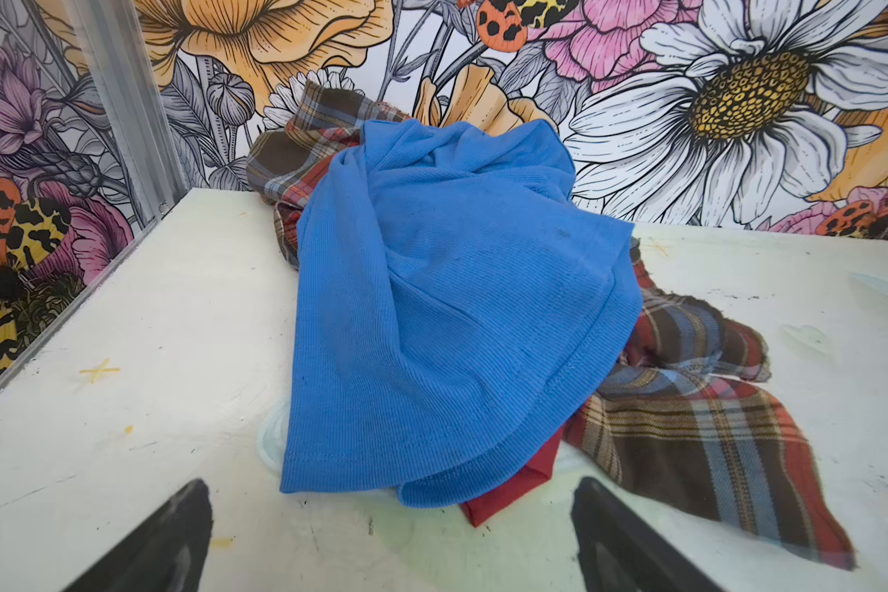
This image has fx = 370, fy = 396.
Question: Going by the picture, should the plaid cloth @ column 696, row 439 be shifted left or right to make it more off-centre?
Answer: right

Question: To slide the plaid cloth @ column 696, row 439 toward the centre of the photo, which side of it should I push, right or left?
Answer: right

